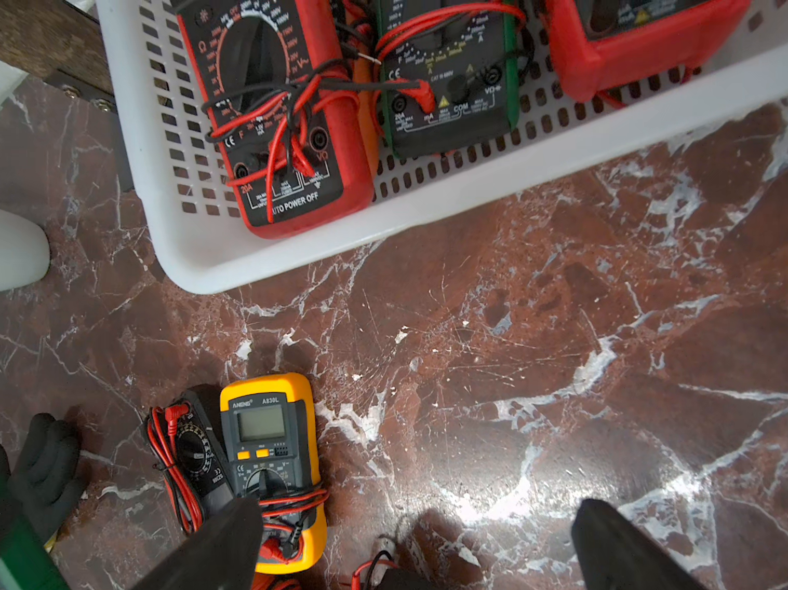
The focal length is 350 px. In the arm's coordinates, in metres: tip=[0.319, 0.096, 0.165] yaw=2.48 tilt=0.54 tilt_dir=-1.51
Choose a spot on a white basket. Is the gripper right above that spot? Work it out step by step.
White basket: pixel (466, 201)
Where the gripper would land: (501, 376)
Offset right in the image: about -0.001 m
Offset up in the image: about 0.089 m
Image right, in the arm's axes = (cos(yaw), sin(yaw)) = (cos(2.48), sin(2.48)) = (-0.789, 0.614)
Image up, in the arm's axes = (-sin(yaw), cos(yaw)) = (-0.614, -0.789)
Move = offset right * image right + offset up * image up = -0.001 * (-0.789, 0.614) + 0.089 * (-0.614, -0.789) = (-0.054, -0.071) m
New position = tip + move = (0.319, 0.096) + (-0.054, -0.071) = (0.265, 0.025) m
Distance to move = sqrt((-0.054)^2 + (-0.071)^2) = 0.089 m
Lined up (within 0.02 m)? 0.089 >= 0.02, so no
